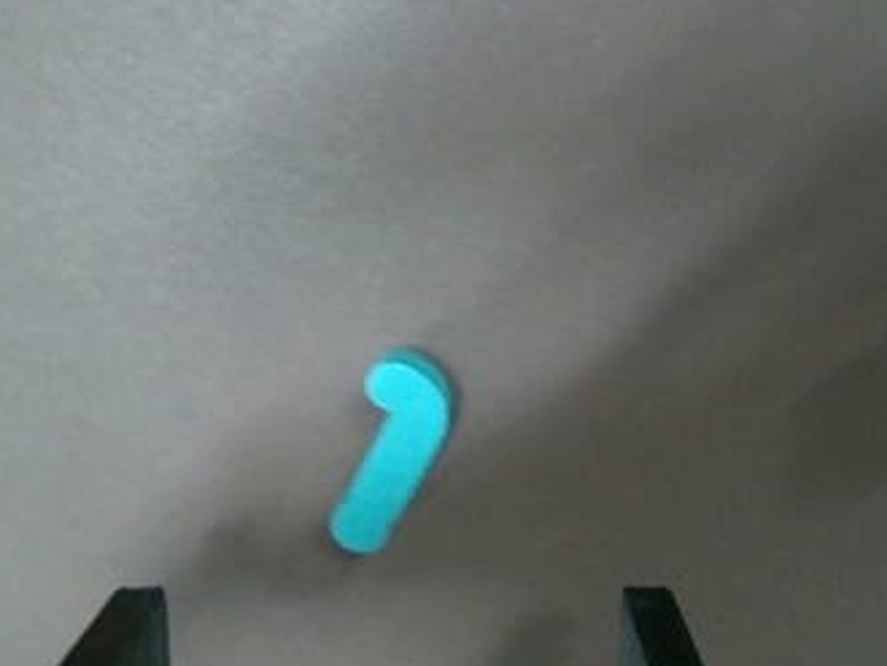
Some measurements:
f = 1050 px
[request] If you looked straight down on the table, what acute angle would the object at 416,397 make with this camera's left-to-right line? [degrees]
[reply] 75
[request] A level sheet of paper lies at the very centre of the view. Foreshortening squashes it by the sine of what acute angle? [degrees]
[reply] 76
